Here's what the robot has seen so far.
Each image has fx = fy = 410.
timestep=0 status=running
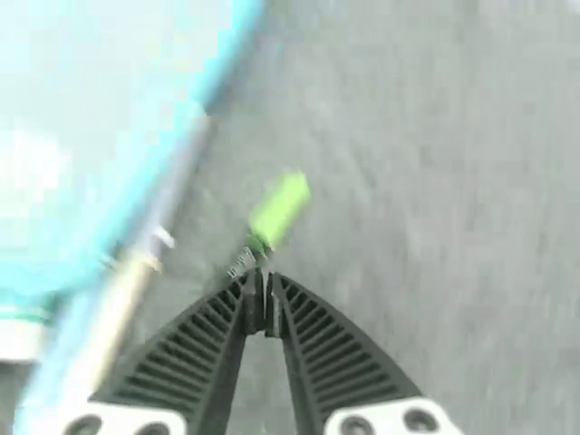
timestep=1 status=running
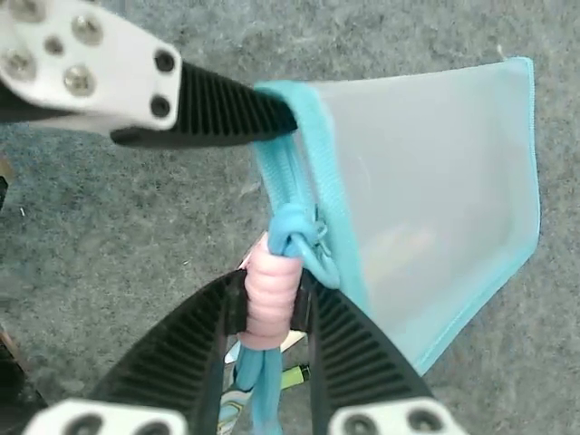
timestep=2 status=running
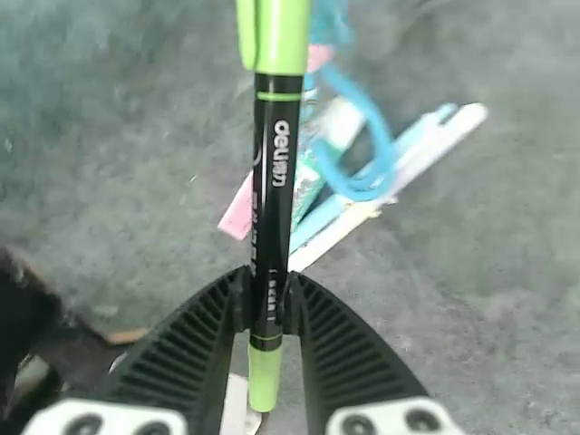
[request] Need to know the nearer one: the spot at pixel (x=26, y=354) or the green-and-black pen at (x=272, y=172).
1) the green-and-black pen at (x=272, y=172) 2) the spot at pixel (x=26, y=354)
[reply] 1)
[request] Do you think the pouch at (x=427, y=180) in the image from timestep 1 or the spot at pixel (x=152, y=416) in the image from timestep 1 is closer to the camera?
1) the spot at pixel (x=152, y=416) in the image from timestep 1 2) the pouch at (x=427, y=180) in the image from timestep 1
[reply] 1)
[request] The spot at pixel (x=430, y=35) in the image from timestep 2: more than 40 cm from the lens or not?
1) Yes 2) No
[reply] 2)
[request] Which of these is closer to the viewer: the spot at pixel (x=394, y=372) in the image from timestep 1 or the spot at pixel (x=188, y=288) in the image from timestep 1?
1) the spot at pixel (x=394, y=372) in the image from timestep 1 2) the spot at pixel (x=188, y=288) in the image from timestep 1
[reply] 1)
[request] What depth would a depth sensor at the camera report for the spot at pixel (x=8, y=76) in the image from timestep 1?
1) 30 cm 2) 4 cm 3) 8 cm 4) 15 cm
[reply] 3)
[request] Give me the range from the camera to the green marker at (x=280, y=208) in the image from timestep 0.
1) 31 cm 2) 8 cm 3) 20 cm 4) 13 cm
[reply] 3)
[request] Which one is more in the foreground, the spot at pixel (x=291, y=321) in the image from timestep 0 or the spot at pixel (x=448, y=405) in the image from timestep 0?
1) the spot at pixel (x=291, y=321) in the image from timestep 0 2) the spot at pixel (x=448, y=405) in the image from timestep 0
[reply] 1)
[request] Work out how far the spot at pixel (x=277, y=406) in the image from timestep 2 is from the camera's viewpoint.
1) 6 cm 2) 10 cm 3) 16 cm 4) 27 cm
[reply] 4)
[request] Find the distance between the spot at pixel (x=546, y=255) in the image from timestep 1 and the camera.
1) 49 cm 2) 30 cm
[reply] 2)
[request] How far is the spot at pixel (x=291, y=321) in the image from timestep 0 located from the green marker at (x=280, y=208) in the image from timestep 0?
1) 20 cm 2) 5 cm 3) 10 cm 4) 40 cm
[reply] 3)
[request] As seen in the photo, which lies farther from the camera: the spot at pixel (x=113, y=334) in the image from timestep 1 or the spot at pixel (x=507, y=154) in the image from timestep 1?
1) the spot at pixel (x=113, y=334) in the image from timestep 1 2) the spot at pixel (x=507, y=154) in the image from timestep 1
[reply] 2)
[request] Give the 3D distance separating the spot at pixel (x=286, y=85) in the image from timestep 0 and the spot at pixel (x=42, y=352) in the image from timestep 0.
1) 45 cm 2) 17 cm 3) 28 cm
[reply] 2)
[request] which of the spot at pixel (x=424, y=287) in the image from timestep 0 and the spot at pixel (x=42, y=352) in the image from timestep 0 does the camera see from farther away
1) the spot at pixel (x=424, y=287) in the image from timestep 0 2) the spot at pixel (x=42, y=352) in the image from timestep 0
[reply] 1)
